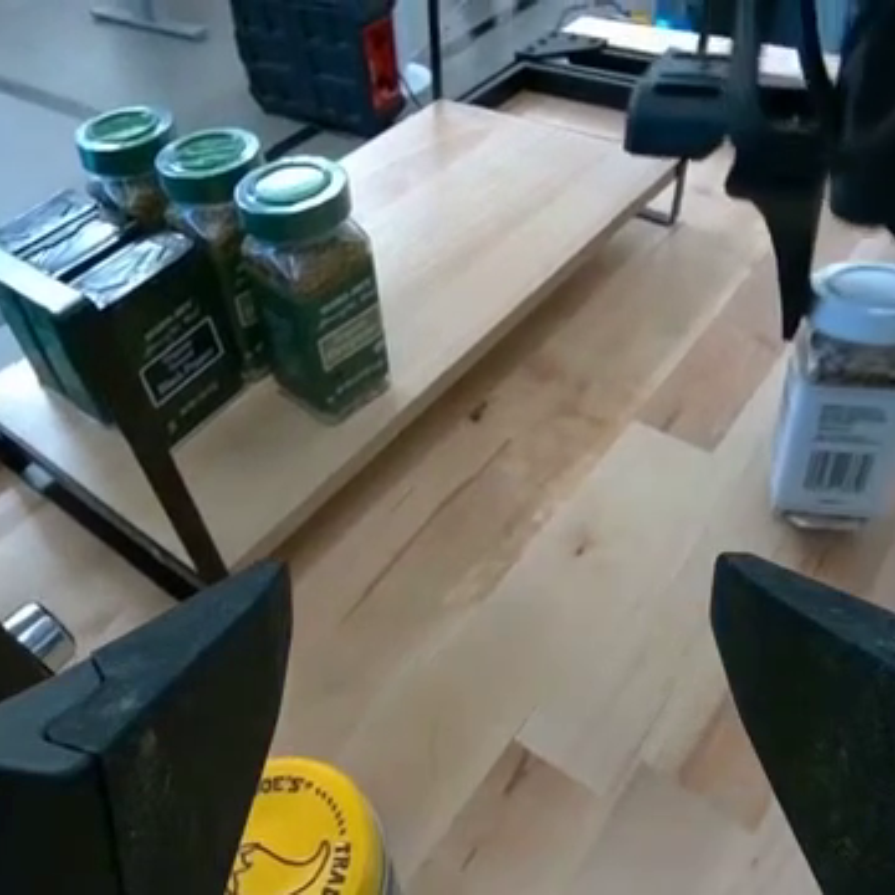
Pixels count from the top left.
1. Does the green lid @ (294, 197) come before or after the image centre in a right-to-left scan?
after
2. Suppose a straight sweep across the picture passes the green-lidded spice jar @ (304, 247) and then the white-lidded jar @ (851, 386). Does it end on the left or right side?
right
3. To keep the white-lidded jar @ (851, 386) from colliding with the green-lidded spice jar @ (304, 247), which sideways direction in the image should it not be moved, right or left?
left
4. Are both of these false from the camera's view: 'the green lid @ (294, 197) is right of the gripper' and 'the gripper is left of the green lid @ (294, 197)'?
yes
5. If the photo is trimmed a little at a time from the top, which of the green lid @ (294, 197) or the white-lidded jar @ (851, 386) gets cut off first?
the green lid
